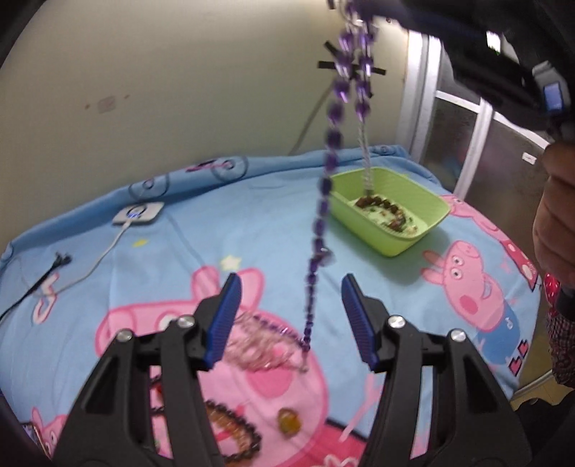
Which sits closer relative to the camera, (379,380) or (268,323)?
(379,380)

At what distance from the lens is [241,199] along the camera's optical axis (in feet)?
1.22

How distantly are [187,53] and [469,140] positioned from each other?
0.71 meters

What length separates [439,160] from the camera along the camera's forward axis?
571mm

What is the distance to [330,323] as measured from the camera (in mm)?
205

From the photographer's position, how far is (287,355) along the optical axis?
0.583 feet

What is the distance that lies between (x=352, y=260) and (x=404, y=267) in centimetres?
7.4

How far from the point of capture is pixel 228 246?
0.28 meters

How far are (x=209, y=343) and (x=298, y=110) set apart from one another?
46.5 cm

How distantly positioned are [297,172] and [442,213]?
0.29 m

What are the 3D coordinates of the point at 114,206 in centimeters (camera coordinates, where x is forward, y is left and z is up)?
(31.0, 32.3, 3.9)

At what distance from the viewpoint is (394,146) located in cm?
58.2

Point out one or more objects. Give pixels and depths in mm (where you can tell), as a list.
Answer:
- silvery chain [365, 158]
- blurred pink chain [259, 345]
- purple bead necklace [325, 187]
- bed sheet [172, 236]: 292 mm
- green tray [413, 200]: 357 mm

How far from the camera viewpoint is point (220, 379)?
15.3 centimetres

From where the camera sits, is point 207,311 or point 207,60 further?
point 207,60

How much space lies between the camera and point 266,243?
0.29m

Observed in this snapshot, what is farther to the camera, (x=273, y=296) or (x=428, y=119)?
(x=428, y=119)

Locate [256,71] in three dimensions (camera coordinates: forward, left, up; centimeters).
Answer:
(33.5, 6.3, 29.0)
